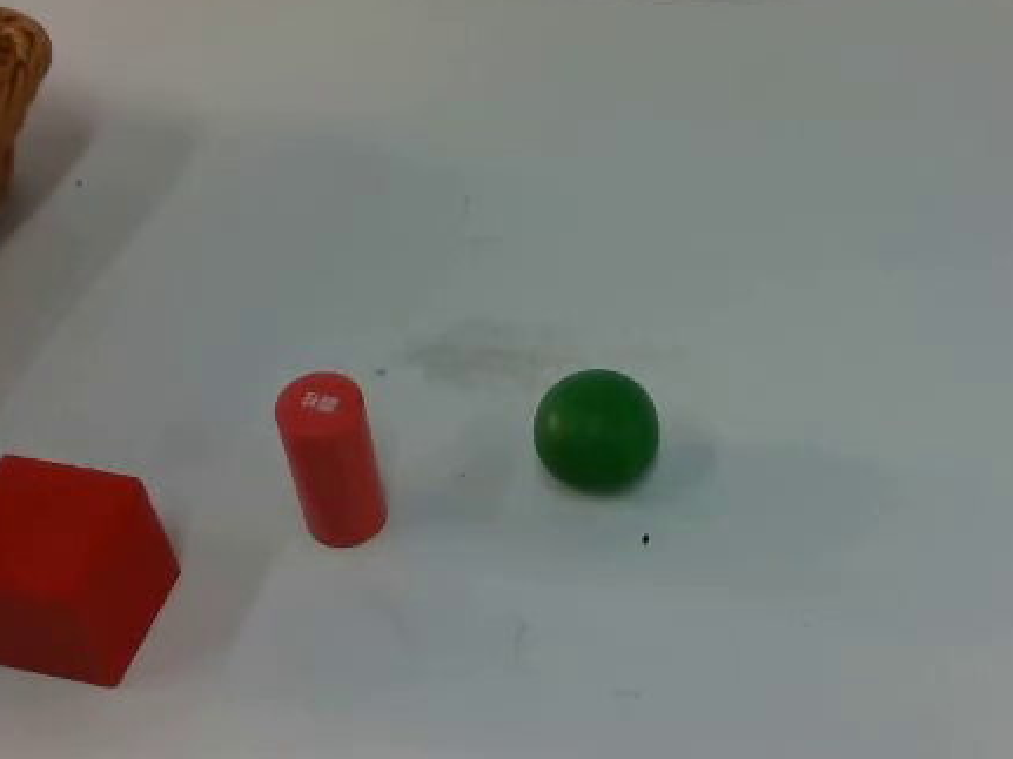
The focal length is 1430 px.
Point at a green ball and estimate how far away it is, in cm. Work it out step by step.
Position in the image: (598, 417)
Opposite edges: (534, 431), (659, 431)
Size in the image = 659 - 534 = 125 px
Real size ≈ 4.3 cm
Depth = focal length * real size / size in the image = 1430 * 4.3 / 125 = 49.2 cm
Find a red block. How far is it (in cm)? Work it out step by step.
Position in the image: (55, 569)
Opposite edges: (2, 663), (106, 474)
Size in the image = sqrt((106 - 2)^2 + (663 - 474)^2) = 216 px
Real size ≈ 6.9 cm
Depth = focal length * real size / size in the image = 1430 * 6.9 / 216 = 45.7 cm
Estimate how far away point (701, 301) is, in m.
0.570
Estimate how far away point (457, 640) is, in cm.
46.5
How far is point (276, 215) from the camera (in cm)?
60.7
